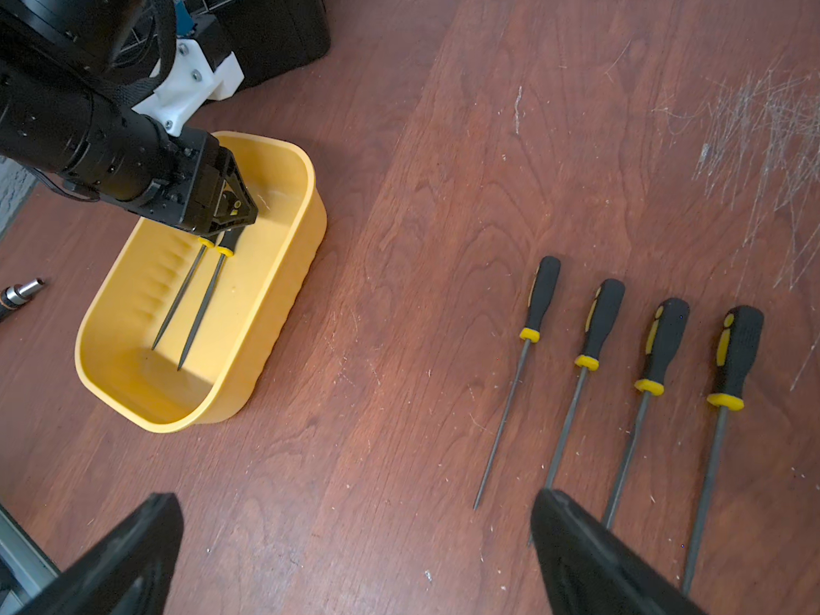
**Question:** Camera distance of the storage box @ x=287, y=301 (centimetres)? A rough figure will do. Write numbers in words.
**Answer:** thirty-three centimetres

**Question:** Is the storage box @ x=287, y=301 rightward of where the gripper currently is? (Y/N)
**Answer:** N

